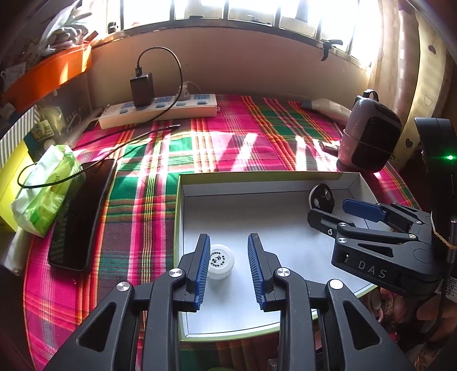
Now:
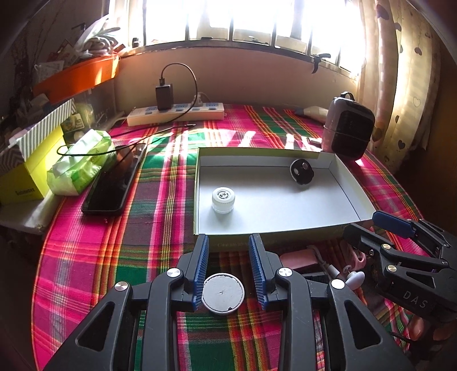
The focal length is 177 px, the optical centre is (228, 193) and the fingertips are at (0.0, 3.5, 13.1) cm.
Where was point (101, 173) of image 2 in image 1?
[63, 206]
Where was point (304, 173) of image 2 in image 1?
[326, 205]
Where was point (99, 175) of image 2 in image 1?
[62, 210]
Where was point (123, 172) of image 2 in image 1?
[87, 206]
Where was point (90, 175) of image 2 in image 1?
[52, 210]
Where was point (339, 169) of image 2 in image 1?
[362, 192]
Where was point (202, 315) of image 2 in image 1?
out of view
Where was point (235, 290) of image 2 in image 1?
out of view
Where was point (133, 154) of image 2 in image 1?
[99, 176]
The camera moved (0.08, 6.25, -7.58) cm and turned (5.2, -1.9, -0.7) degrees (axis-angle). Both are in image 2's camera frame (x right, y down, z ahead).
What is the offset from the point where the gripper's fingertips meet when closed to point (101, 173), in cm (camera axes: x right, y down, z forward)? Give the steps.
Match in image 1: (63, 206)
Lens distortion: too large to triangulate
Depth by eye ≈ 23.7 cm
Right of the camera ≈ -21.2 cm
Down from the camera ≈ -3.4 cm
Offset = (right, down, depth) - fingertips = (-21.2, -3.4, 23.7) - (0.0, 3.5, 13.1) = (-21.2, -6.9, 10.6) cm
Between the fingers? no
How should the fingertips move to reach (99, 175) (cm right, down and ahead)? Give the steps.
Match in image 1: (62, 210)
Lens distortion: too large to triangulate
Depth by eye ≈ 23.2 cm
Right of the camera ≈ -21.2 cm
Down from the camera ≈ -2.9 cm
Offset = (right, down, depth) - fingertips = (-21.2, -2.9, 23.2) - (0.0, 3.5, 13.1) = (-21.2, -6.4, 10.1) cm
Between the fingers? no
